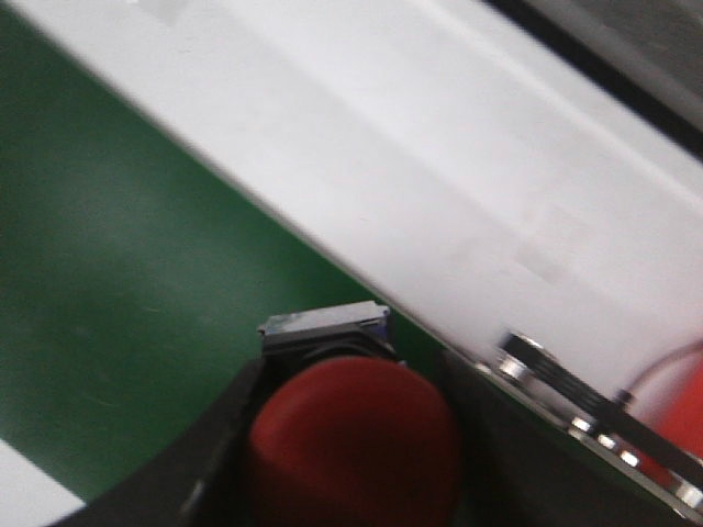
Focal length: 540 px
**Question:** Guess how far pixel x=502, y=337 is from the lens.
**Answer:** 304 mm

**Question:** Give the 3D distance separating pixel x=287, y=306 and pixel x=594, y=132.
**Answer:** 206 mm

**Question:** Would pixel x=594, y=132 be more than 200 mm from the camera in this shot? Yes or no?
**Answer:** yes

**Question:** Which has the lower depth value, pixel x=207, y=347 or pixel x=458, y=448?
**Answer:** pixel x=458, y=448

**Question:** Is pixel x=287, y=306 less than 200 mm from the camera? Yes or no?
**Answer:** no

